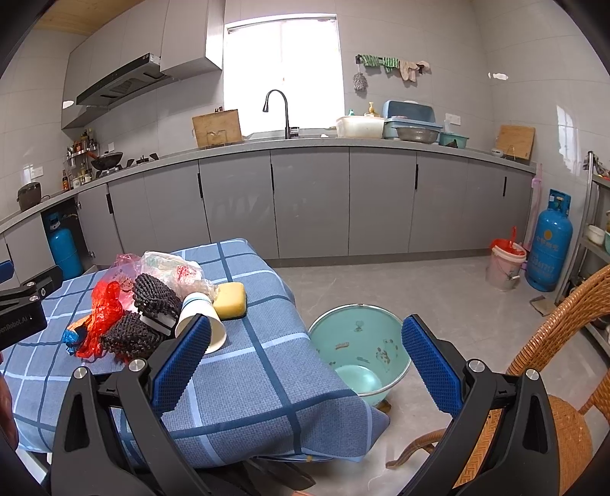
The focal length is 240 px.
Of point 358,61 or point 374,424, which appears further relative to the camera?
point 358,61

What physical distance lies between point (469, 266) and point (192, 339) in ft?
5.700

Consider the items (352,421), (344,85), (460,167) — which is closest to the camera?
(352,421)

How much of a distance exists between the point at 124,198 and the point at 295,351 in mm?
1629

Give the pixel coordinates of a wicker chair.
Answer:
(572,434)

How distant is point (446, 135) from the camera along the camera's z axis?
1253 mm

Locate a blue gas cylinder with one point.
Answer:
[549, 248]

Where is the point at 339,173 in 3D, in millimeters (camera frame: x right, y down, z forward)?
(182, -419, 1216)

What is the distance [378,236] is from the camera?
137.4cm

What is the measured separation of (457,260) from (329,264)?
0.945 m

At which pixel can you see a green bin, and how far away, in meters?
(358, 347), 0.553 meters

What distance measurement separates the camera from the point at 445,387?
0.206 feet

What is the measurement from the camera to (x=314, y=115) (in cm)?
158.1

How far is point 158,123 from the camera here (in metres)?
1.514

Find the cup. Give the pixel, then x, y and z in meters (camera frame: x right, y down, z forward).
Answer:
(198,306), at (-0.150, 0.077, 0.299)

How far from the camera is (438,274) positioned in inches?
51.34

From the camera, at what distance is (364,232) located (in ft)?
4.481

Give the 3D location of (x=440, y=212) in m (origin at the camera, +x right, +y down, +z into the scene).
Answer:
(0.854, -0.244, 1.300)

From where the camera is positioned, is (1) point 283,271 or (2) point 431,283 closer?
(2) point 431,283

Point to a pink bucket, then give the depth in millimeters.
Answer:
[505, 267], 1000 millimeters

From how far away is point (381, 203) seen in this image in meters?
1.287

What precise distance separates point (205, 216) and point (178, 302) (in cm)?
108.0
